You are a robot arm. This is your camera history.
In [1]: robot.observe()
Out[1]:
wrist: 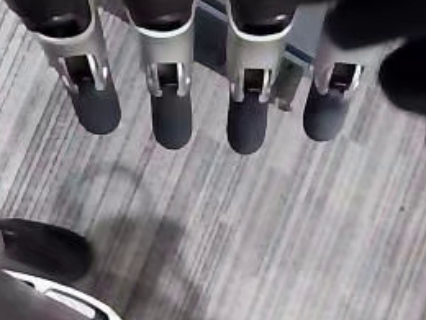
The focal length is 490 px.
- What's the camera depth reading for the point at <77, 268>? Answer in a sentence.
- The range from the camera to the point at <77, 268> is 56.8 cm.
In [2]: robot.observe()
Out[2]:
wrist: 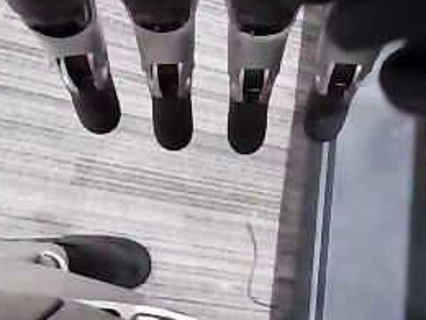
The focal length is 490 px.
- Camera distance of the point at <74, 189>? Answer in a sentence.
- The point at <74, 189> lies at roughly 57.2 cm from the camera.
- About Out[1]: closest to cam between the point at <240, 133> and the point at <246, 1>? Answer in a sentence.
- Of the point at <240, 133> and the point at <246, 1>, the shallower in depth is the point at <246, 1>.
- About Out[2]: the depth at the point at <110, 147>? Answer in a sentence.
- Seen from the camera, the point at <110, 147> lies at a depth of 59.4 cm.
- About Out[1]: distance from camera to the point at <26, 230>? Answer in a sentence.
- The estimated depth of the point at <26, 230> from the camera is 54.4 cm.
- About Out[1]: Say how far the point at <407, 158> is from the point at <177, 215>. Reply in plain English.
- Straight-line distance, the point at <407, 158> to the point at <177, 215>: 35.5 cm.
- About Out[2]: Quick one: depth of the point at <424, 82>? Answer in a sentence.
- Seen from the camera, the point at <424, 82> lies at a depth of 7.4 cm.
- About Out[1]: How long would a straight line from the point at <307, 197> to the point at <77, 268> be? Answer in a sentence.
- The straight-line distance between the point at <307, 197> and the point at <77, 268> is 31.4 cm.
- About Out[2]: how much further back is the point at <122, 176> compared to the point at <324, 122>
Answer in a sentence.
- Taking the point at <324, 122> as the reference, the point at <122, 176> is farther away by 43.1 cm.
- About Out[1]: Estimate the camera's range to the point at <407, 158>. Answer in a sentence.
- The distance from the camera to the point at <407, 158> is 73.8 cm.
